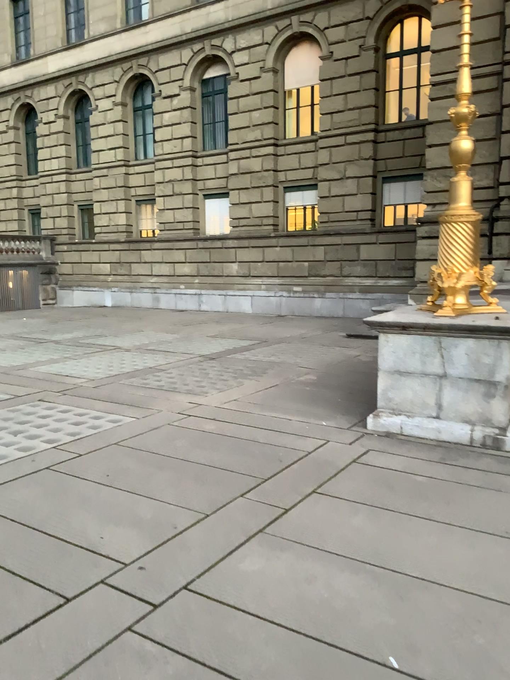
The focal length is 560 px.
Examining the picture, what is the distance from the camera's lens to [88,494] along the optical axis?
4094mm

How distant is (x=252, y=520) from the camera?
3684mm

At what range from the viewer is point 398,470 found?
452 cm

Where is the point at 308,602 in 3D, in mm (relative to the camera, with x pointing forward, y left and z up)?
(2783, -268, -1334)

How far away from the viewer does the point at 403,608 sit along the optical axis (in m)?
2.74

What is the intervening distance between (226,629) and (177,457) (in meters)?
2.35

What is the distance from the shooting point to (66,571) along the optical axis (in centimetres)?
307

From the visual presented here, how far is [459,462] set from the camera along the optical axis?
468 centimetres

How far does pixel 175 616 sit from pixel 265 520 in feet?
3.62

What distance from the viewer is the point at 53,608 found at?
8.96ft

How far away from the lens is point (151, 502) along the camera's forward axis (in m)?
3.96

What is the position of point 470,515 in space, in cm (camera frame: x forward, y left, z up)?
(372, -143, -121)

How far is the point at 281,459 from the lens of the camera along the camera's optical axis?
478 cm

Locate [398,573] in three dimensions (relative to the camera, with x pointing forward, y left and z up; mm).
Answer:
(3043, -780, -1302)

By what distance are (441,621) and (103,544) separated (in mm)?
1920
